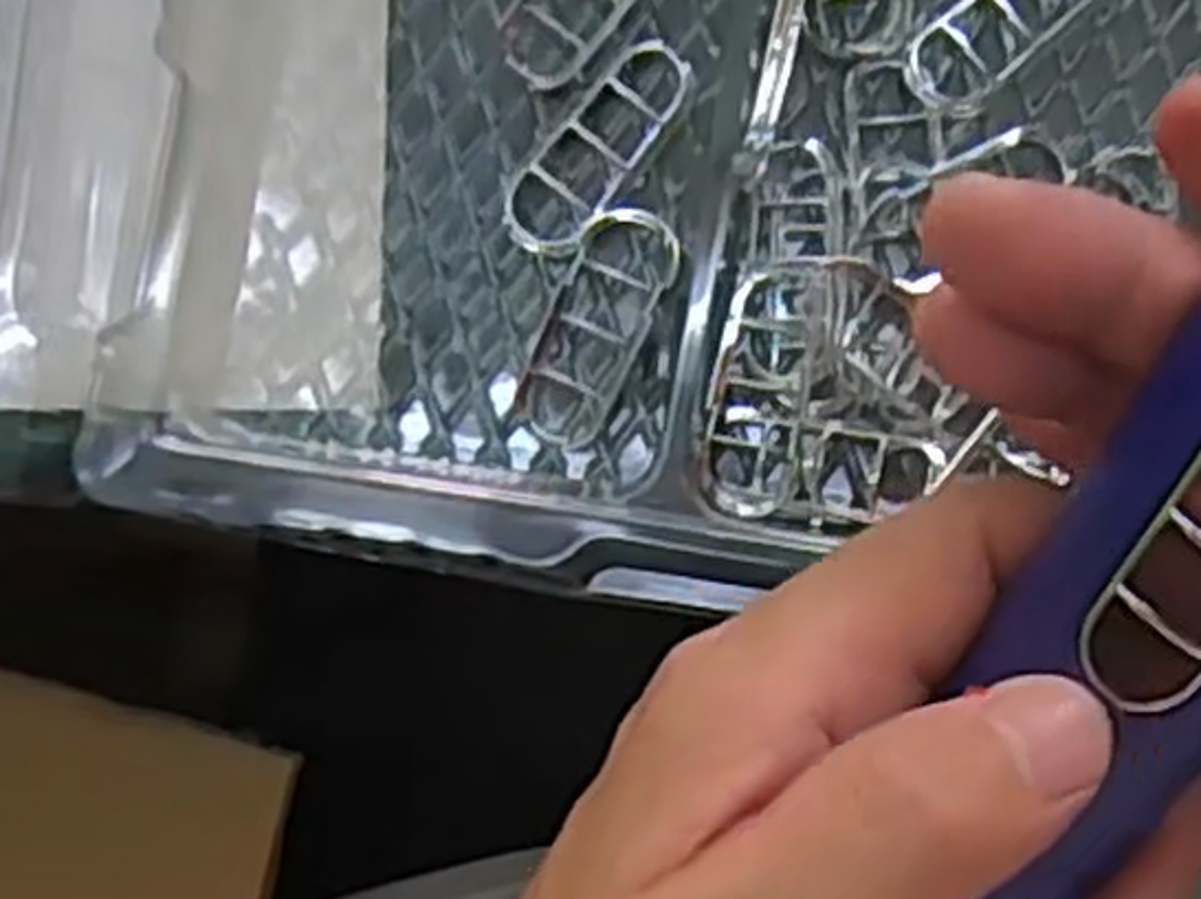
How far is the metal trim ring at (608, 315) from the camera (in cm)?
32.5
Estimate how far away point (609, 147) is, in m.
0.325
